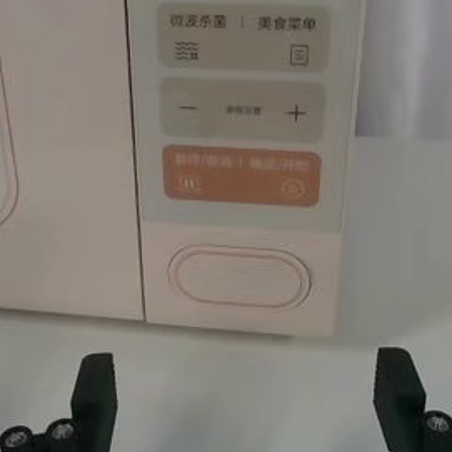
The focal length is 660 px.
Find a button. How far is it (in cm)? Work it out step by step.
Location: (212, 274)
Endpoints: (169, 272), (308, 282)
Size in pixels = sqrt((308 - 169)^2 + (282 - 272)^2) = 139 px
Actual size ≈ 5.6 cm
Distance = focal length * actual size / size in pixels = 660 * 5.6 / 139 = 26.6 cm
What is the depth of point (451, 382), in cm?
27.0
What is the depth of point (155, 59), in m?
0.23
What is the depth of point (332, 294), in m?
0.26
